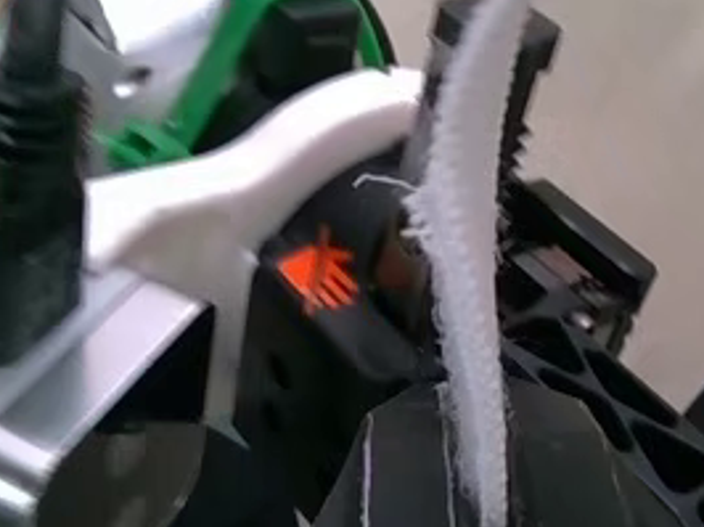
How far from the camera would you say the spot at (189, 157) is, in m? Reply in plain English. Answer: From the lens, the spot at (189, 157) is about 0.171 meters away.
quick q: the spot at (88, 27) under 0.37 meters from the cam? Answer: Yes
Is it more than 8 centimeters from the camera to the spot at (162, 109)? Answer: Yes
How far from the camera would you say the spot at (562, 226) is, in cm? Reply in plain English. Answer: Along the camera's viewing axis, the spot at (562, 226) is 15.8 centimeters out.
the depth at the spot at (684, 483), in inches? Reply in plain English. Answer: The z-distance from the camera to the spot at (684, 483) is 5.1 inches.
